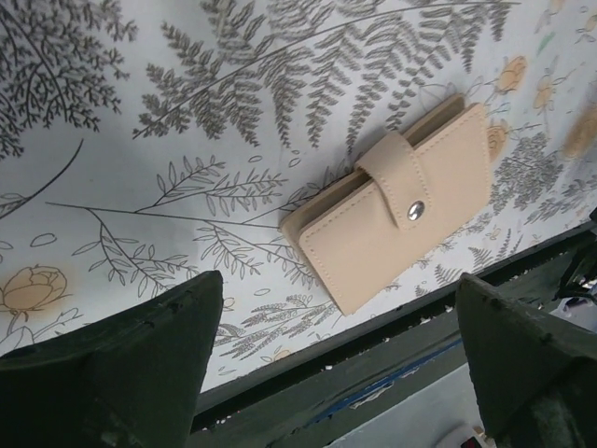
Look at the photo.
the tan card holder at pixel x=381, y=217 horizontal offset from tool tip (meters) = right 0.020
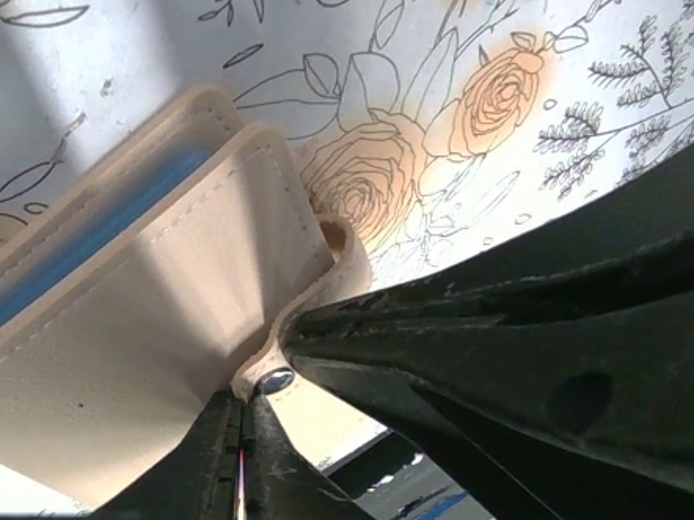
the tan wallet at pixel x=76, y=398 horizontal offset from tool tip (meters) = left 0.029
